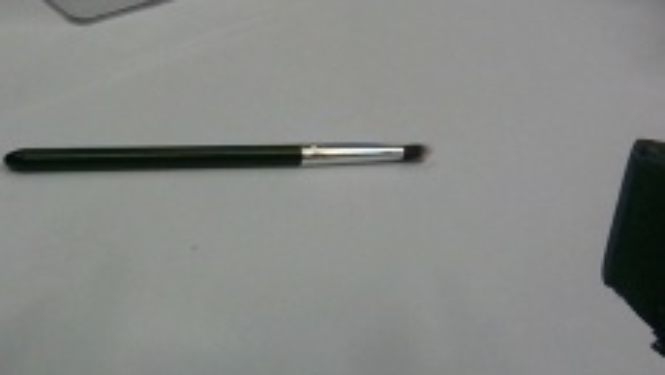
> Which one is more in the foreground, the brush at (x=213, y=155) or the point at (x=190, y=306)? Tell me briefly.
The point at (x=190, y=306) is closest.
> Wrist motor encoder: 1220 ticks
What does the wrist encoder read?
1220 ticks
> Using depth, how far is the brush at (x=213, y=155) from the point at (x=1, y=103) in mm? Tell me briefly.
Around 84 millimeters.
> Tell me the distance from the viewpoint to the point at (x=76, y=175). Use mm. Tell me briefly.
204 millimeters, roughly.
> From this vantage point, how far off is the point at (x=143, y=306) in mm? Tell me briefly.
The camera is 175 millimeters from the point at (x=143, y=306).
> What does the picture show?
A thin brush with a dark handle and a silver metal band lies on a pale surface, with a dark object at the right edge and part of a grey object at the top left.
